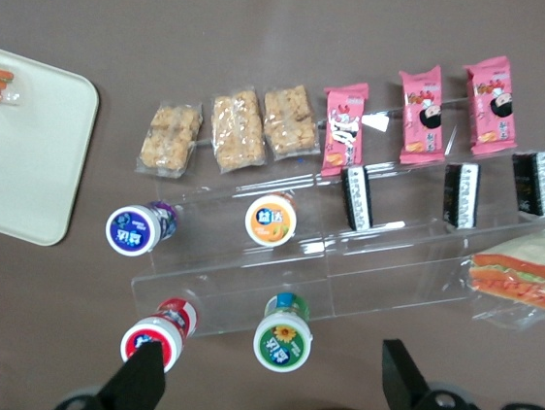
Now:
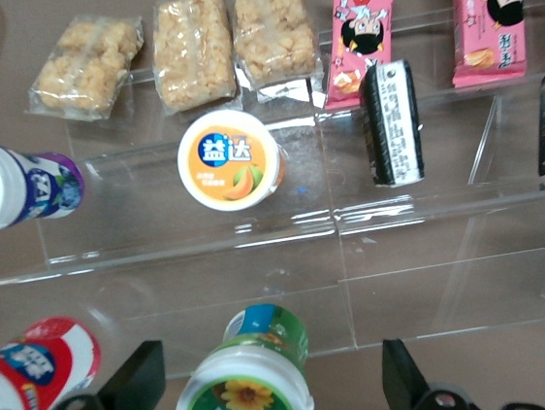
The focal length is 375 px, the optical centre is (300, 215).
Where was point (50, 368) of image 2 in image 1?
[184, 322]
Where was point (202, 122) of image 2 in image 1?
[258, 202]
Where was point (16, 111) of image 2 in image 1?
[116, 161]
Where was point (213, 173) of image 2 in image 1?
[263, 228]
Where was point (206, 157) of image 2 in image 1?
[260, 220]
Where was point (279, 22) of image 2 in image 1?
[293, 114]
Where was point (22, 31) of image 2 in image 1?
[121, 109]
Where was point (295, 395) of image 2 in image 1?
[304, 332]
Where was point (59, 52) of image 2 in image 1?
[153, 131]
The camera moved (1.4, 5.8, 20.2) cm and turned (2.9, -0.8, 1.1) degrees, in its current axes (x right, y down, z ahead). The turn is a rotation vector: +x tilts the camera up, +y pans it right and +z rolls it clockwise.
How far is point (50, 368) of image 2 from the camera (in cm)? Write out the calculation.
Match in image 1: (184, 322)
Lens distortion: small
Corrected for the turn = (184, 322) rotated by (-2.9, 0.8, -1.1) degrees = (190, 345)
Parallax in x = 190 - 50 = 140 px
Pixels from centre = 190 - 300 = -110 px
Depth = (focal length * move right - pixels from centre * move ahead) / parallax = (375 * 1.4 - (-110) * 20.2) / 140 = (525 - (-2222)) / 140 = 2747 / 140 = 19.6 cm
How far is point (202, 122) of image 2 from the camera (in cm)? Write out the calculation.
Match in image 1: (258, 202)
Lens distortion: small
Corrected for the turn = (258, 202) rotated by (-2.9, 0.8, -1.1) degrees = (263, 222)
Parallax in y = 222 - 122 = 100 px
Pixels from centre = 222 - 215 = 7 px
Depth = (focal length * move down - pixels from centre * move ahead) / parallax = (375 * 5.8 - 7 * 20.2) / 100 = (2175 - 141.4) / 100 = 2033.6 / 100 = 20.3 cm
